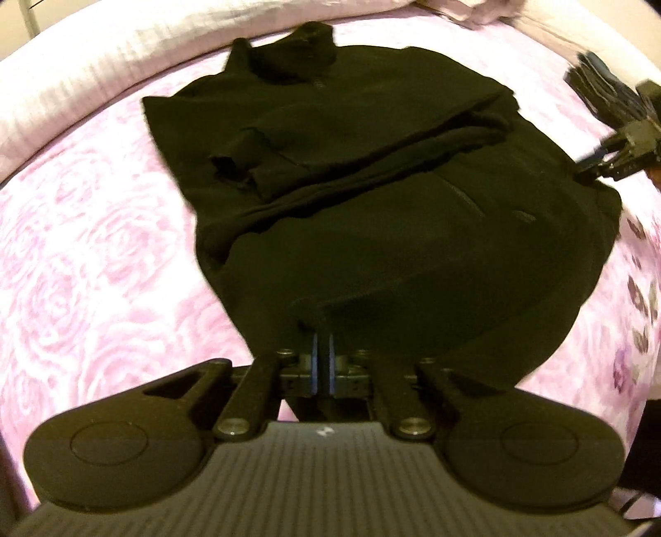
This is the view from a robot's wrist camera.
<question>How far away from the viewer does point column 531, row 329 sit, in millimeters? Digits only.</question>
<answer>194</answer>
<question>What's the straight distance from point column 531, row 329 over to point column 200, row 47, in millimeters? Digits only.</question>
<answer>557</answer>
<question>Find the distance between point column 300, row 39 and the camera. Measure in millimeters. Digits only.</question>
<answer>333</answer>
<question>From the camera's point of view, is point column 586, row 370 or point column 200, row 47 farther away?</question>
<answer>point column 200, row 47</answer>
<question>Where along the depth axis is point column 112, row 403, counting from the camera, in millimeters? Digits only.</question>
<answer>61</answer>
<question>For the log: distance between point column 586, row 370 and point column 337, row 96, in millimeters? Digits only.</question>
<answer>411</answer>
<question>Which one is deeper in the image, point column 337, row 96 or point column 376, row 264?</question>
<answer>point column 337, row 96</answer>
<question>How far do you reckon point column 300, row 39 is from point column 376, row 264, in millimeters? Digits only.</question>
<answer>348</answer>
